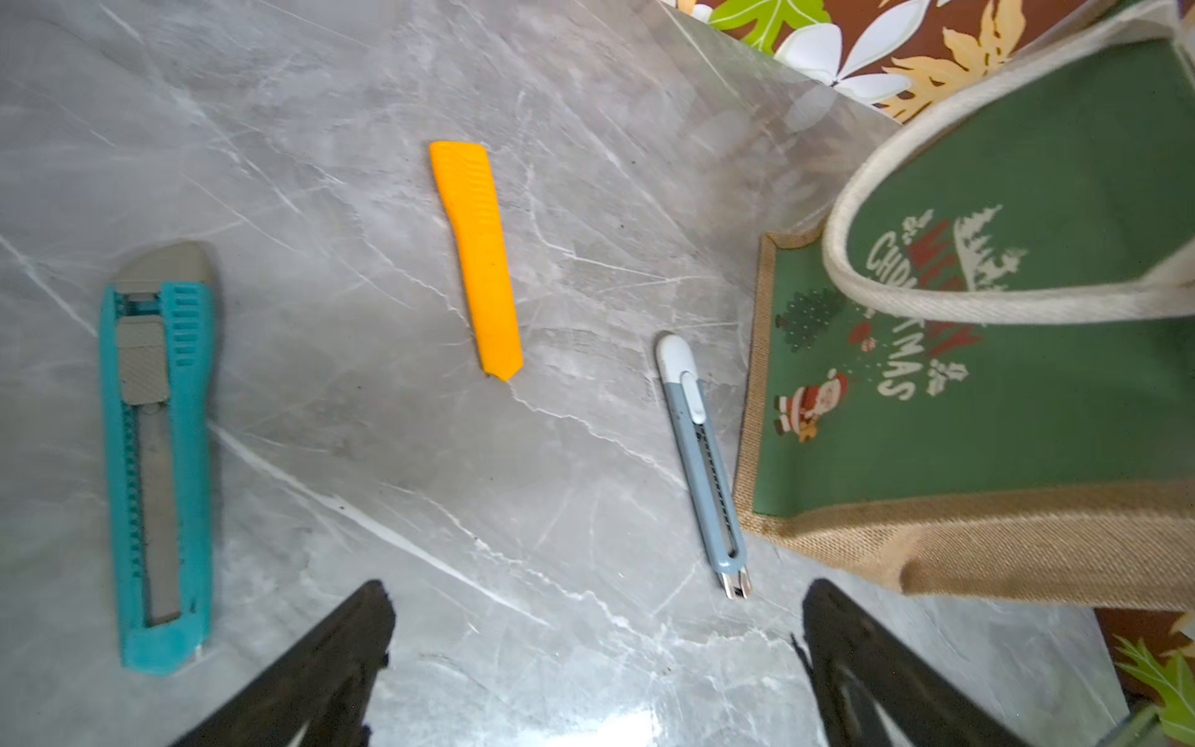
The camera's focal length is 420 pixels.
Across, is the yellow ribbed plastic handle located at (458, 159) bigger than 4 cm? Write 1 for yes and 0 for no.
0
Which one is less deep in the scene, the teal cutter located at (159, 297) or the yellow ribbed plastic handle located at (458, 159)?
The teal cutter, it seems.
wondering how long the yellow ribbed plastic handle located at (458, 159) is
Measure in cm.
About 13.8 cm, I think.
